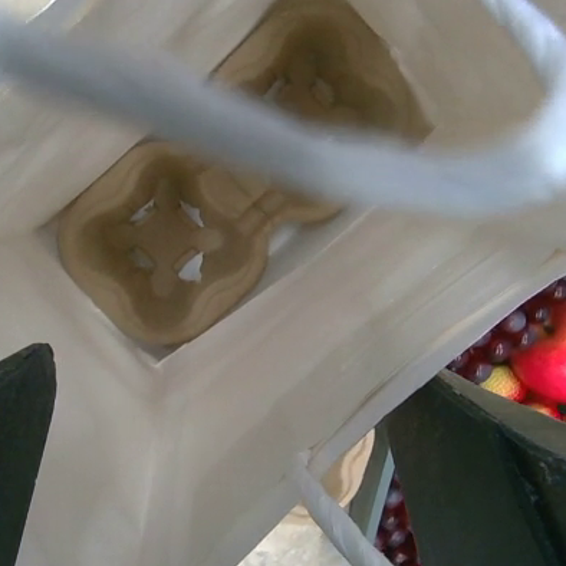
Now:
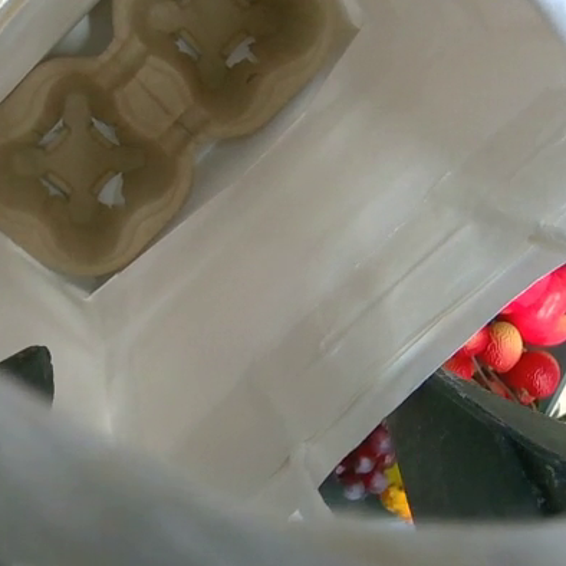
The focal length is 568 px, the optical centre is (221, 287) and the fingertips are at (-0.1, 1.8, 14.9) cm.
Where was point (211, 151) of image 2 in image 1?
[288, 238]
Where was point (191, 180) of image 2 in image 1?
[265, 260]
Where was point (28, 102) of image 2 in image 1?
[122, 179]
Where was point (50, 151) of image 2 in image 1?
[140, 227]
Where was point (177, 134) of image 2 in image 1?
[255, 216]
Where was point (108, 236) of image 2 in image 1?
[182, 308]
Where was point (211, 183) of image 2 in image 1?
[284, 263]
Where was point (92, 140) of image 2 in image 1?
[179, 220]
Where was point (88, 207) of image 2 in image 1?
[168, 282]
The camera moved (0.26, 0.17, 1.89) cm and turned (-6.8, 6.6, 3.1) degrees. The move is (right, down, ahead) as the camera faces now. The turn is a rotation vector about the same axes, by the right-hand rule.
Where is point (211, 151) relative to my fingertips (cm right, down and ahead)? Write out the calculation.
Same point in image 1: (288, 238)
Lens distortion: too large to triangulate
Depth by eye ≈ 33.1 cm
Right of the camera = (x − centre x) × depth / focal length = (211 − 221) × 33.1 / 568 = -0.6 cm
Down from the camera = (y − centre y) × depth / focal length = (151 − 287) × 33.1 / 568 = -7.9 cm
Offset = (right, down, depth) − fingertips = (-0.6, -7.9, 33.1) − (-0.1, 1.8, 14.9) = (-0.5, -9.7, 18.2) cm
Between the fingers? no
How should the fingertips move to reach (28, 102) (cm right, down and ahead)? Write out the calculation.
Same point in image 1: (122, 179)
Lens distortion: small, but the parallax is too slight for a reliable depth
Depth by eye ≈ 28.5 cm
Right of the camera ≈ -9.8 cm
Down from the camera ≈ -9.4 cm
Offset = (right, down, depth) − fingertips = (-9.8, -9.4, 28.5) − (-0.1, 1.8, 14.9) = (-9.7, -11.2, 13.6) cm
Between the fingers? no
